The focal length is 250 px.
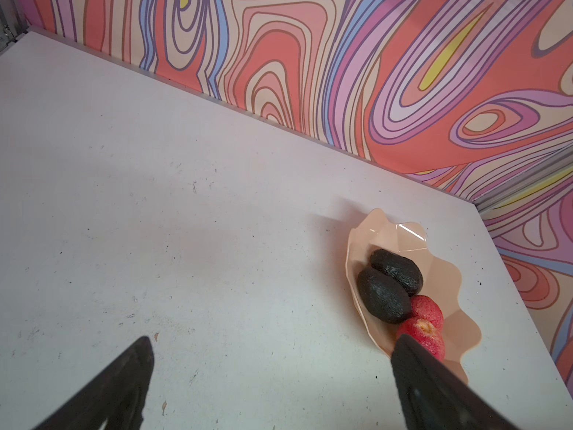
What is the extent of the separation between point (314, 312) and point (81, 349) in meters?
0.278

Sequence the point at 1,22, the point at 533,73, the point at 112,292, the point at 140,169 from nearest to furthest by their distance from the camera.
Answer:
1. the point at 112,292
2. the point at 140,169
3. the point at 1,22
4. the point at 533,73

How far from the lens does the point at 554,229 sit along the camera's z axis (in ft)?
2.198

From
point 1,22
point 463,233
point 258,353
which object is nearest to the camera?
point 258,353

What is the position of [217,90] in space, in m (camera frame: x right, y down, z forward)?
(-0.147, -0.247, 0.509)

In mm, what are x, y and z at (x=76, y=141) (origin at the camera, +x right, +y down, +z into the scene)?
(-293, -96, 324)

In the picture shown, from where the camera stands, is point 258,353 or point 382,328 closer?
point 258,353

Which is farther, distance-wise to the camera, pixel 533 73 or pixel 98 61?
pixel 533 73

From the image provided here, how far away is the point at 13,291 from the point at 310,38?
0.535m

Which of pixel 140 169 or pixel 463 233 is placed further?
pixel 463 233

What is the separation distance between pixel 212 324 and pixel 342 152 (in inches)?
18.80

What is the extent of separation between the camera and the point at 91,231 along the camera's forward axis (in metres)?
0.283

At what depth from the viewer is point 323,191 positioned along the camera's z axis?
1.661 feet

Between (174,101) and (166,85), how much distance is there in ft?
0.127

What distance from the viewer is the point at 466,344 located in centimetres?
39.7

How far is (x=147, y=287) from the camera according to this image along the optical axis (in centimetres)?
28.3

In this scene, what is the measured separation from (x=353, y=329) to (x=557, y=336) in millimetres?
593

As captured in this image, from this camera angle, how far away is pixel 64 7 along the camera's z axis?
0.388 metres

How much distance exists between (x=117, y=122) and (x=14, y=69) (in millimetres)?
151

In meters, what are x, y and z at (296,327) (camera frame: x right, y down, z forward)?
(0.013, 0.145, 0.345)

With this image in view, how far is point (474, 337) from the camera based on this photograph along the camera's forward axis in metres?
0.401

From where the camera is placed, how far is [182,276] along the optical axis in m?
0.307

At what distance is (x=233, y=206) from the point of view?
1.283ft
